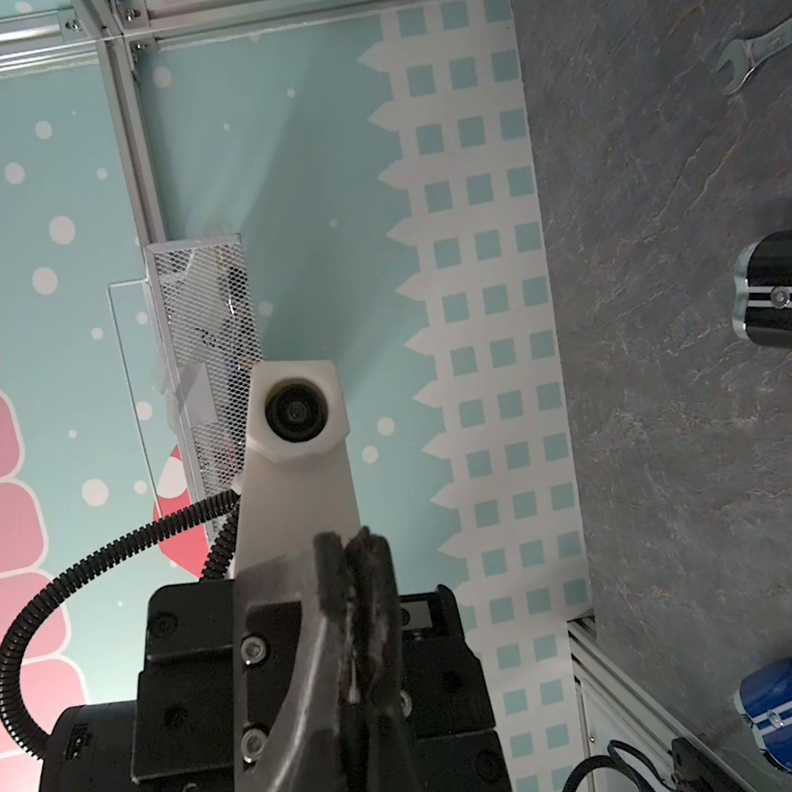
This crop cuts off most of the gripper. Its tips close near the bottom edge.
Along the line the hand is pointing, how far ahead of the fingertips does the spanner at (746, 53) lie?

approx. 31 cm

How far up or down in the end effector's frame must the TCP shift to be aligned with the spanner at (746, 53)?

up 14 cm

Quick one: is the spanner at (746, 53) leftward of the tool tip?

nope

